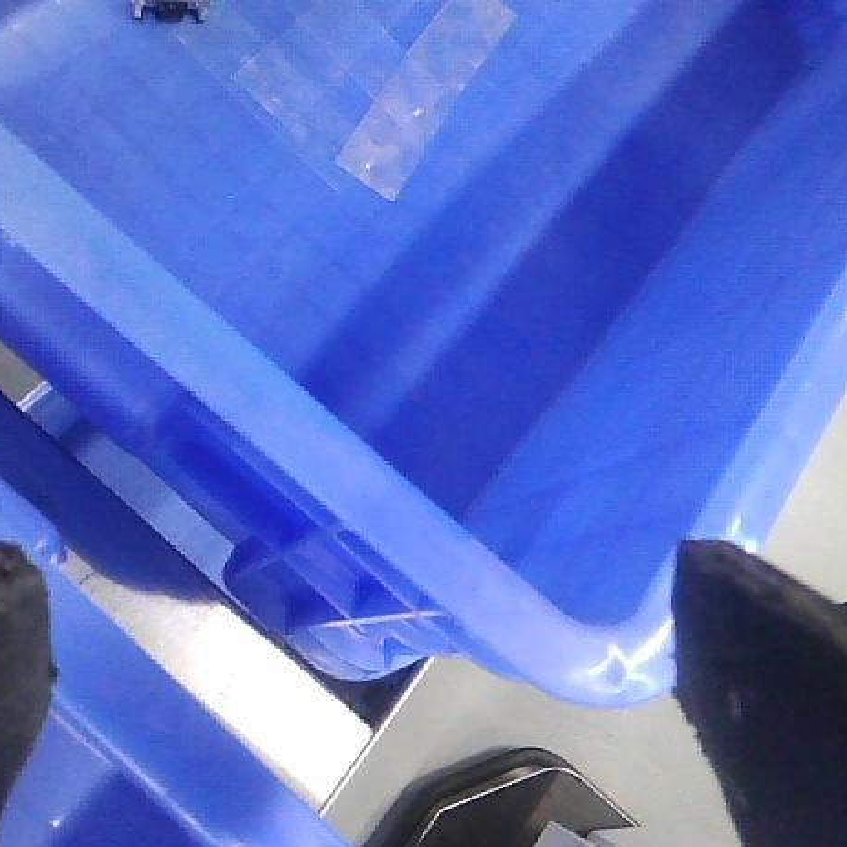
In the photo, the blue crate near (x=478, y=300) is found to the right of the gripper.
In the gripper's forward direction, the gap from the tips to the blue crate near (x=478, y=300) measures 27.1 cm.
